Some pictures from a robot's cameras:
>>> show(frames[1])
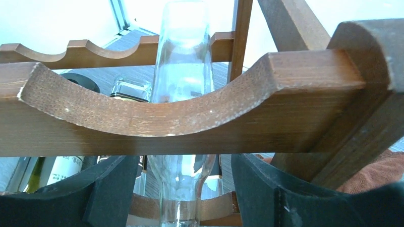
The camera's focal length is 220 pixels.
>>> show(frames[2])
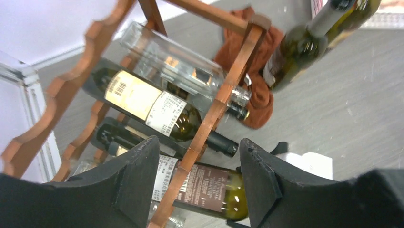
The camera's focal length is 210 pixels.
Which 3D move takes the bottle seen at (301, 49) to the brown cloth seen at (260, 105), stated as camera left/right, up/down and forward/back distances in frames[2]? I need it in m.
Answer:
left 0.030, down 0.090 and forward 0.141
